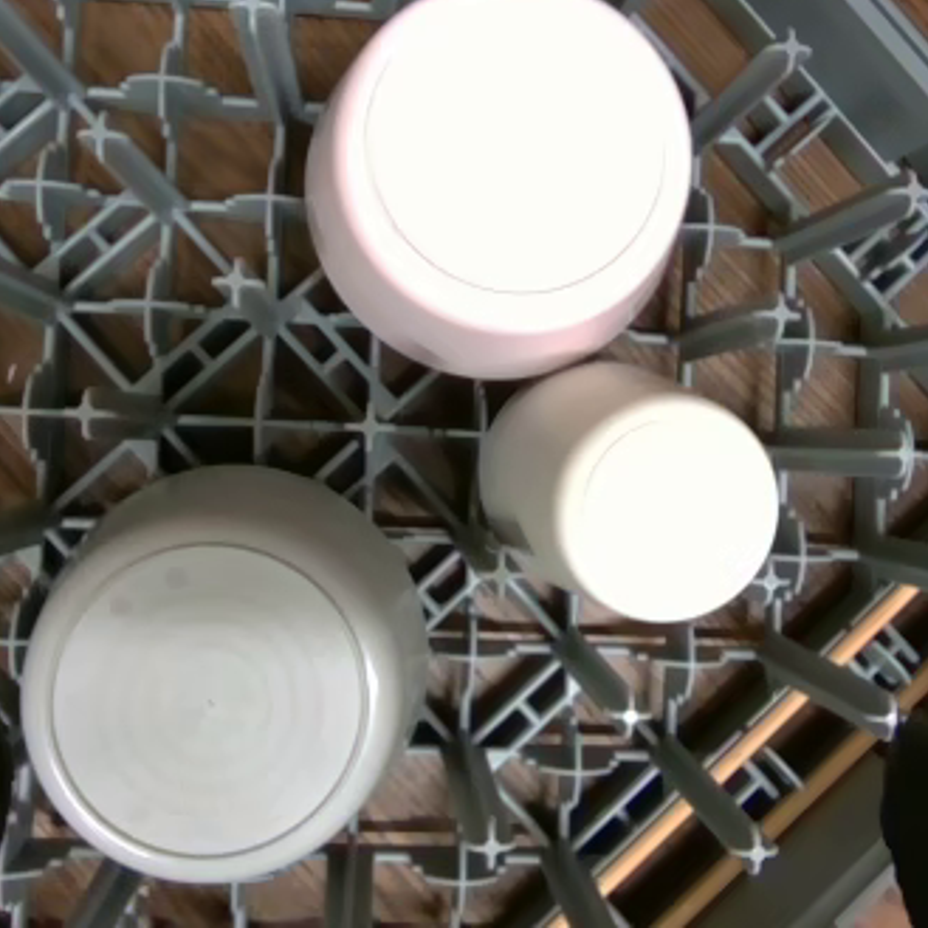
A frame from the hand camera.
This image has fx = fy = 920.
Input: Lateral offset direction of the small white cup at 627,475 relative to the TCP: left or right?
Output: Right for the small white cup at 627,475.
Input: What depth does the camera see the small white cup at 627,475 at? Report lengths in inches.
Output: Maybe 8.8 in.
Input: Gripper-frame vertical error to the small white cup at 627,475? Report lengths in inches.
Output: You'd move 1.5 in down.
